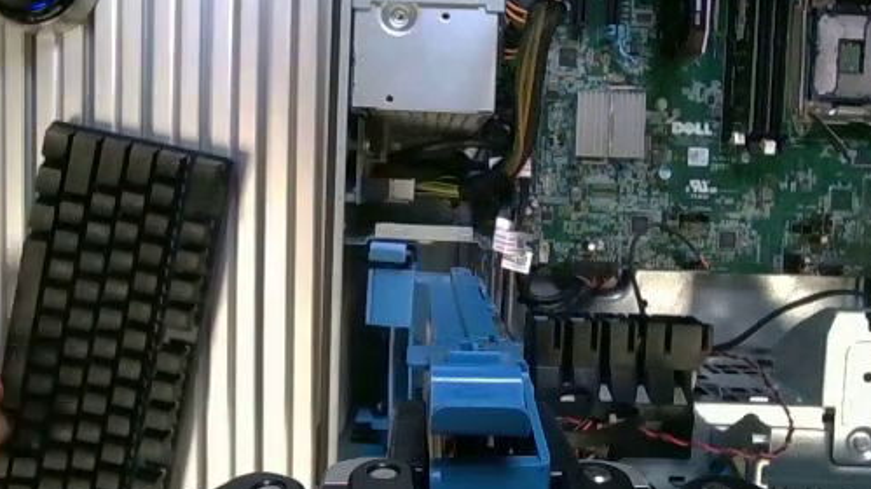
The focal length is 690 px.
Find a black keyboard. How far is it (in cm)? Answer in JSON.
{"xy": [114, 294], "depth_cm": 44.2}
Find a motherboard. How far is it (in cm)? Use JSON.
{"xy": [761, 88], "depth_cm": 43.2}
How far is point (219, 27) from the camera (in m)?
0.470
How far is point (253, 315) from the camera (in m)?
0.479
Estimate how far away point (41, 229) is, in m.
0.444
